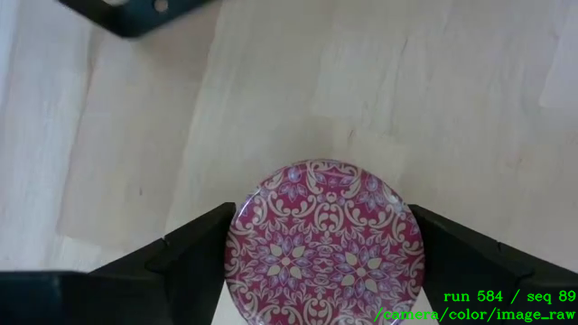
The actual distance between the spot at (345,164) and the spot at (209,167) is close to 6.6 cm.
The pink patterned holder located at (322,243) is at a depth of 8.4 cm.
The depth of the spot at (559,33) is 12.1 cm.
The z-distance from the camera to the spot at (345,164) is 8.3 cm.
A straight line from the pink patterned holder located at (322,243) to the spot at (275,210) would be 1.7 cm long.
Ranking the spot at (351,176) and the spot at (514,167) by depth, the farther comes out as the spot at (514,167).
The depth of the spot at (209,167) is 12.6 cm.
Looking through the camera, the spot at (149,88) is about 12.4 cm away.
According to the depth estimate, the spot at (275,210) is 8.4 cm from the camera.
